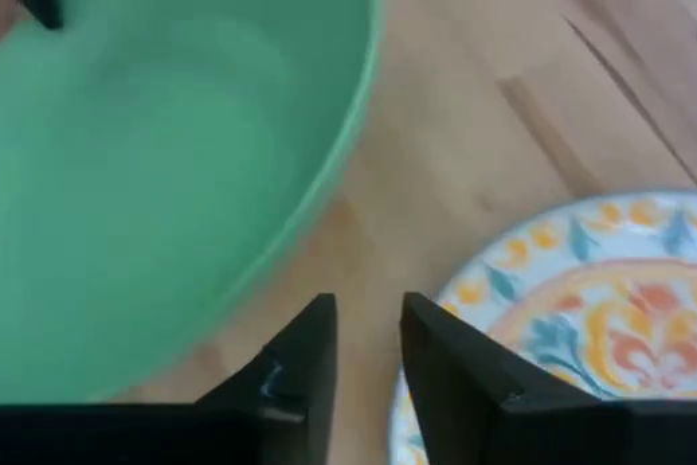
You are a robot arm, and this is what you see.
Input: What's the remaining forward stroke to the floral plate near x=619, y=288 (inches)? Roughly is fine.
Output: Estimated 2in.
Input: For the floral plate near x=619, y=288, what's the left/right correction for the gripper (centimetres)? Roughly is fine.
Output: About 10cm right.
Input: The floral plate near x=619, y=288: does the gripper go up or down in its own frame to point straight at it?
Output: It's down in the gripper's frame.
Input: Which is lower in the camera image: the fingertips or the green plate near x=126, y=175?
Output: In the camera image, the fingertips appear lower than the green plate near x=126, y=175.
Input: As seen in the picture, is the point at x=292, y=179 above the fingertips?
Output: Yes.
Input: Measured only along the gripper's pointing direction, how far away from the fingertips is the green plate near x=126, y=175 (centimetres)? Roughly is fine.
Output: About 12cm along the axis.
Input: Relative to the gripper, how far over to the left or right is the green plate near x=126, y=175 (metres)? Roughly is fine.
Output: 0.12m left, roughly.
